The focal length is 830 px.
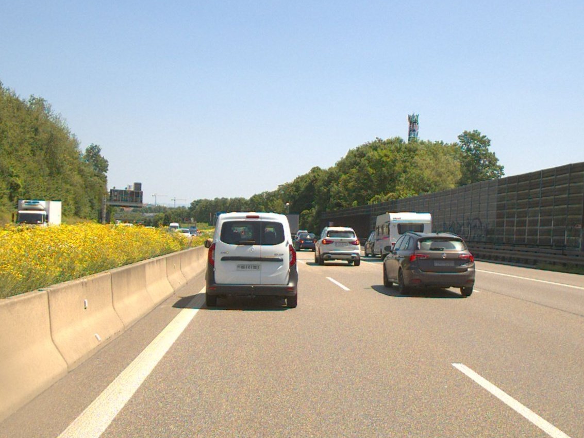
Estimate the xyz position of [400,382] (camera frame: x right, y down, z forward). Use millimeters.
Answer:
(1116, 1604, 8574)

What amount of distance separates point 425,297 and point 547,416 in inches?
503

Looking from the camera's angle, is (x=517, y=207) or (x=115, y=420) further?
(x=517, y=207)

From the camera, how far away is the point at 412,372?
918cm

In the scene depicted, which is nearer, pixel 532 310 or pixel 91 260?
pixel 91 260

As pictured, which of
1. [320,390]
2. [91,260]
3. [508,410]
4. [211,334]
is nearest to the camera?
[508,410]

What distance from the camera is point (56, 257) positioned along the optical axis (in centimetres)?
960

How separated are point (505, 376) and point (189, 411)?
12.3 ft

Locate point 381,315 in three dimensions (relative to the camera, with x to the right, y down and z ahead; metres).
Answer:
(1.63, 1.67, 15.11)

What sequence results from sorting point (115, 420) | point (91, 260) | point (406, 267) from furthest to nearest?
point (406, 267) > point (91, 260) > point (115, 420)

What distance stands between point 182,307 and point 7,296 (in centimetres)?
856

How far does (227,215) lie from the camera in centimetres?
1527

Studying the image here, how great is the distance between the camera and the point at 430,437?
244 inches

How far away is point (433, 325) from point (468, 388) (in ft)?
18.1

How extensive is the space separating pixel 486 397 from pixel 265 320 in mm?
6765

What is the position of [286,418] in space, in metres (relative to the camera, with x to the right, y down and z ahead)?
(-0.04, 1.55, 6.75)

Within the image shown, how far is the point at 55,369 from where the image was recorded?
7.99 m

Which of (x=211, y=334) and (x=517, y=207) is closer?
(x=211, y=334)

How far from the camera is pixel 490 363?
989 centimetres

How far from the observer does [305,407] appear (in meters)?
7.23

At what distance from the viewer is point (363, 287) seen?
22673 mm

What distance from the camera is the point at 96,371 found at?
8.83 metres

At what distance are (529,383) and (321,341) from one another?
355 centimetres
